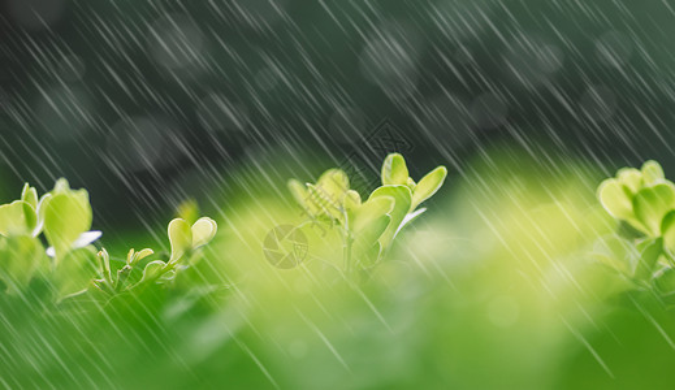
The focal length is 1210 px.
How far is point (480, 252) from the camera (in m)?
0.317
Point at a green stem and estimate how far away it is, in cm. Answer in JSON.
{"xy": [347, 254], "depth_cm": 35.5}
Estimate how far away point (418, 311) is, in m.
0.304
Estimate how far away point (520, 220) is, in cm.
33.8
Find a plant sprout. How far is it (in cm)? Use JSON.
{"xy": [370, 212], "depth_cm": 36.3}
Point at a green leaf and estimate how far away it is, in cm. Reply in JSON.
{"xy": [66, 220], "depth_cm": 36.4}
